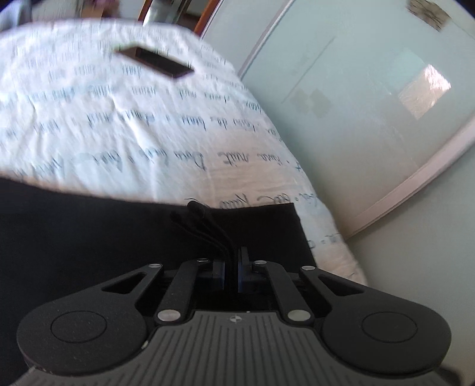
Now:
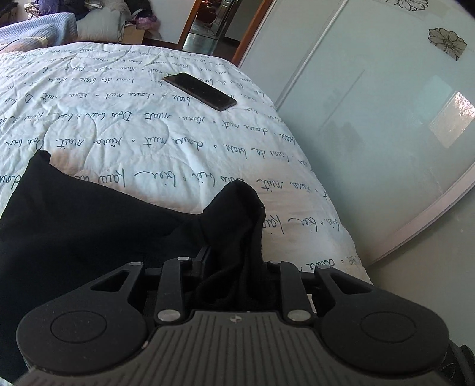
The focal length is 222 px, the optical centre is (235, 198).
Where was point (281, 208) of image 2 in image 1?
[248, 185]
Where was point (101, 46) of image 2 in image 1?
[51, 25]
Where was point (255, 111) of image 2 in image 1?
[215, 77]
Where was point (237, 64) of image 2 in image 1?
[199, 36]
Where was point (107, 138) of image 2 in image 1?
[45, 121]
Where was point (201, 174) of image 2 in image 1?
[151, 152]
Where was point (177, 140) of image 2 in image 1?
[123, 115]
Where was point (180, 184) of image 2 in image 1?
[126, 166]
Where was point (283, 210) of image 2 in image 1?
[251, 187]
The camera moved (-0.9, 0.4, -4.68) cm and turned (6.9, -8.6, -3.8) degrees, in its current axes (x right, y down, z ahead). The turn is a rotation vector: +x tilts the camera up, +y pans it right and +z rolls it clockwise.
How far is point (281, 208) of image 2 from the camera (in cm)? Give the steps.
In image 1: (248, 185)
Lens distortion: small
Corrected for the turn = (248, 185) rotated by (-6.9, 8.6, 3.8) degrees = (282, 214)
Parallax in y = 214 - 208 = 6 px, too small to triangulate
Estimated depth ~ 30.1 cm
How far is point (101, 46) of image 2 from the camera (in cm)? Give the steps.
In image 1: (51, 25)
Lens distortion: too large to triangulate
Estimated depth ~ 43.0 cm
